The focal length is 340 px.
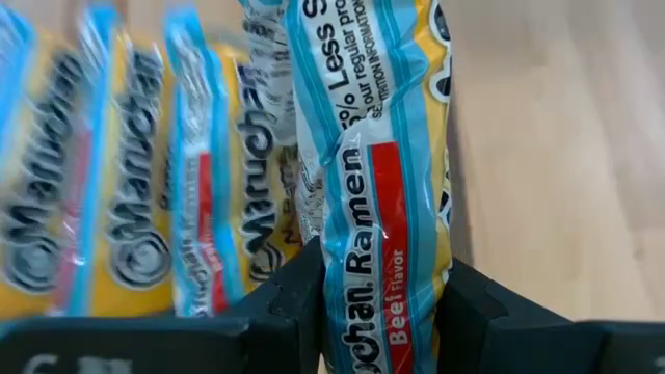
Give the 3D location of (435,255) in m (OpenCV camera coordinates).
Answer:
(0.021, 0.013, 0.070)

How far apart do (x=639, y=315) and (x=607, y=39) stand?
198mm

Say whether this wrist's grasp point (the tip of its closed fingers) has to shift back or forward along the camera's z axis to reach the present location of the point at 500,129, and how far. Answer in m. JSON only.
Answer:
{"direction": "forward", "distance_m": 0.129}

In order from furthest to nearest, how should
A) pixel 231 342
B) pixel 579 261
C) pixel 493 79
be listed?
1. pixel 493 79
2. pixel 579 261
3. pixel 231 342

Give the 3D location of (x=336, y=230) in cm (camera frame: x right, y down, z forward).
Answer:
(0.0, 0.8, 7.3)

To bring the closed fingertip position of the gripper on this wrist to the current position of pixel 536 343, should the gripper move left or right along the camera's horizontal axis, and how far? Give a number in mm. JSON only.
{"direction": "right", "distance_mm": 18}

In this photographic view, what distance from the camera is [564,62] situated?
0.812ft

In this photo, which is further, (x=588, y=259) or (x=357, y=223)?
(x=588, y=259)

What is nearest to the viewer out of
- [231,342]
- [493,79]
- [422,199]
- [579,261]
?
[231,342]

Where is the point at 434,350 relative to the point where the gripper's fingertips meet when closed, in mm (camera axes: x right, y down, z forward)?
(13, 18, -31)

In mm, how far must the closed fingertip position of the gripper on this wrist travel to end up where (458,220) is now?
138

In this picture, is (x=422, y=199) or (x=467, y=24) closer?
(x=422, y=199)

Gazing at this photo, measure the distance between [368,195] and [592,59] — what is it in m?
0.276

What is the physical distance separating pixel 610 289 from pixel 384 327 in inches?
8.92

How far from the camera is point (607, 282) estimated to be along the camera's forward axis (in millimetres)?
219

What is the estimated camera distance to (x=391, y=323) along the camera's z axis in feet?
0.238

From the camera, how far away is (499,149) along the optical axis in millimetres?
236

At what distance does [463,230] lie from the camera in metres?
0.226

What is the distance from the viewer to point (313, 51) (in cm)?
7.2

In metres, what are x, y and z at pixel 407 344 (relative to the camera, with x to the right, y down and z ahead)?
(0.016, 0.034, 0.074)

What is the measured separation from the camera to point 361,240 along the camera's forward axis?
0.230 feet

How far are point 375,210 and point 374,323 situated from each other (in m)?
0.025

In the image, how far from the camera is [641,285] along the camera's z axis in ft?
0.719

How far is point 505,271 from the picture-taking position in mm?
221

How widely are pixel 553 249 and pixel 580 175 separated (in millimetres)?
57

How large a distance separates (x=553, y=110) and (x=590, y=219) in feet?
0.264
